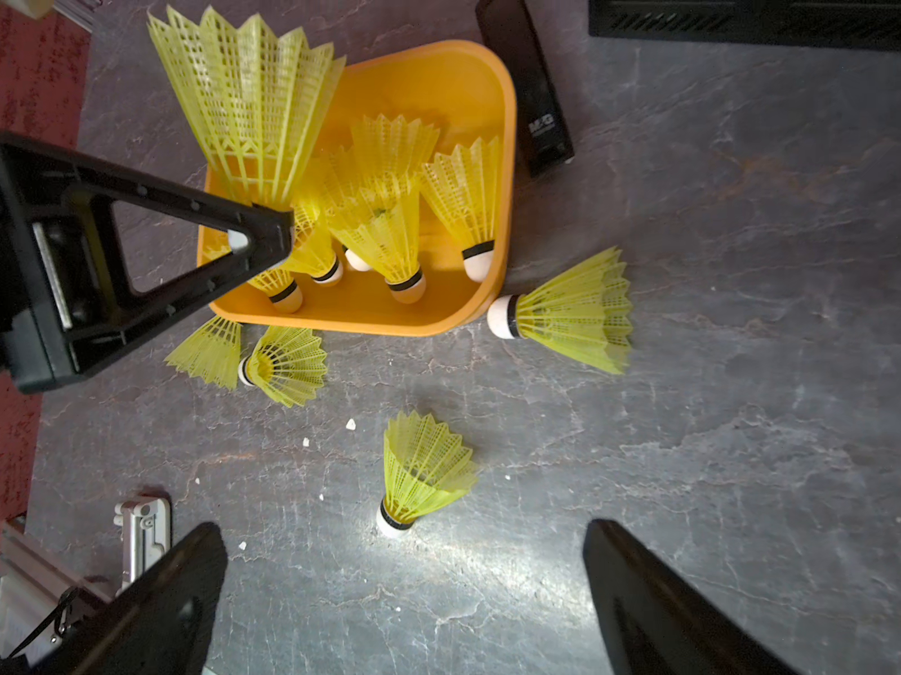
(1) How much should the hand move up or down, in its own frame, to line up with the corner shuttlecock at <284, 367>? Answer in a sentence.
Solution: The gripper's vertical error to the corner shuttlecock at <284, 367>, expressed in its own frame, is 9 centimetres down.
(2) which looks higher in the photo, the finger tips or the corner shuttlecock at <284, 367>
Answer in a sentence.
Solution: The corner shuttlecock at <284, 367> is higher in the photo.
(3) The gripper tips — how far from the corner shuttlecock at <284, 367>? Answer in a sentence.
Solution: From the fingertips, the distance to the corner shuttlecock at <284, 367> comes to 26 centimetres.
